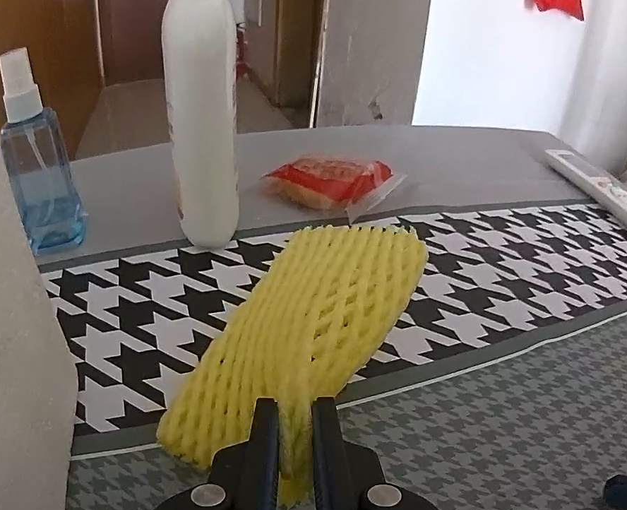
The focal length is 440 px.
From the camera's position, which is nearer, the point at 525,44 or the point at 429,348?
the point at 429,348

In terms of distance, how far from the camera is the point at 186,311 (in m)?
0.211

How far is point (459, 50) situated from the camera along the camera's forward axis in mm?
1203

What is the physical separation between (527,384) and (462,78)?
51.47 inches

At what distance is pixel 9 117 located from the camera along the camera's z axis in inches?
7.56

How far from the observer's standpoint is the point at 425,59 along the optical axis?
119.5 centimetres

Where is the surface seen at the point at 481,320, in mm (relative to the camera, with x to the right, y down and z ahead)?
(91, 34, 221)

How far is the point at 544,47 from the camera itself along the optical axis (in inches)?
49.83

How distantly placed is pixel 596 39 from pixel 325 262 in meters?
1.813

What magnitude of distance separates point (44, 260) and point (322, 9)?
1.981 metres

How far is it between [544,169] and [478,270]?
23.4 cm

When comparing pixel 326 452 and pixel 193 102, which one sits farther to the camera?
pixel 193 102

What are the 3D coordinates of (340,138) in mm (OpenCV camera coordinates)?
(26, -111, 402)

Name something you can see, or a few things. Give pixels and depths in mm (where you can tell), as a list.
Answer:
- red snack packet (330, 182): 284 mm
- white remote (623, 210): 330 mm
- houndstooth cloth (503, 260): 267 mm
- blue spray bottle (40, 175): 218 mm
- white pump bottle (200, 90): 197 mm
- yellow foam net sleeve (312, 316)

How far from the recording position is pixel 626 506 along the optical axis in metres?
0.124

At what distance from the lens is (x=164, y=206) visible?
287mm

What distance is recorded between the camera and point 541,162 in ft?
1.400
